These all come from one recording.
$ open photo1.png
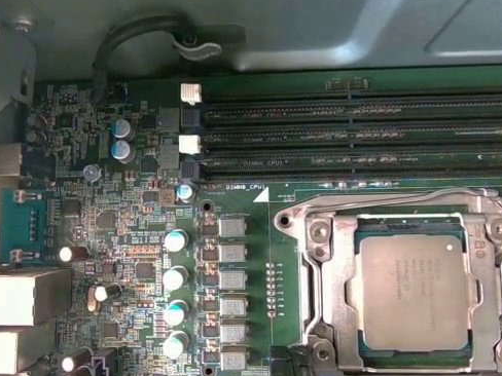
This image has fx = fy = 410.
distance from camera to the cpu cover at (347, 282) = 0.159 meters
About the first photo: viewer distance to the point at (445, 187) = 0.165 meters
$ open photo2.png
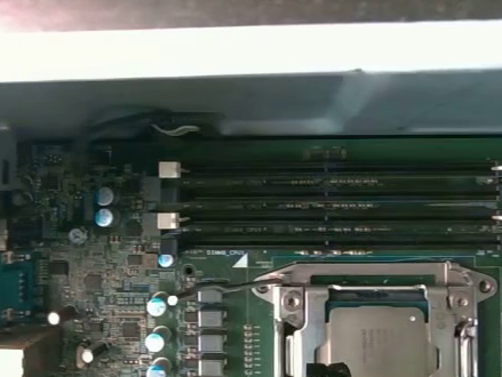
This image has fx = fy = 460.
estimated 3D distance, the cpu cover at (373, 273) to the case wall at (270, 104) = 0.085 meters
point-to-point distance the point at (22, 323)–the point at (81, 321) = 0.026 meters
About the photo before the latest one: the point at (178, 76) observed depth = 0.175 meters
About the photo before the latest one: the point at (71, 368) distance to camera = 0.154 meters
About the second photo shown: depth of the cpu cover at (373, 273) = 0.185 meters
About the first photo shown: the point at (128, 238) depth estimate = 0.169 meters
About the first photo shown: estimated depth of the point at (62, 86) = 0.176 meters
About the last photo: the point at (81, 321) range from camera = 0.199 meters
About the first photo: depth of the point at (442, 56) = 0.165 meters
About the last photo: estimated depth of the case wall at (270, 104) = 0.147 meters
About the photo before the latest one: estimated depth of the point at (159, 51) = 0.156 meters
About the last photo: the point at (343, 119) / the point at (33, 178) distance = 0.134 meters
